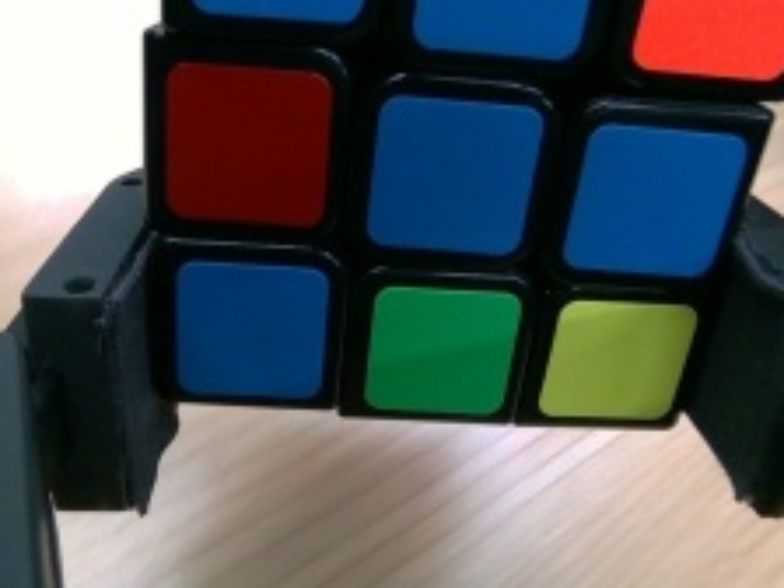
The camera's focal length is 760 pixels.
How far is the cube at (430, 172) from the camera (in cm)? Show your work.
Actual size ≈ 1.6 cm
Endpoints: (372, 167), (529, 183)
Size in pixels = √((529 − 372)² + (183 − 167)²) = 158 px
Depth = focal length × actual size ÷ size in pixels = 760 × 1.6 ÷ 158 = 7.7 cm
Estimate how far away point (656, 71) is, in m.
0.073
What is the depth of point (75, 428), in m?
0.074
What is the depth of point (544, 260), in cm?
8.0
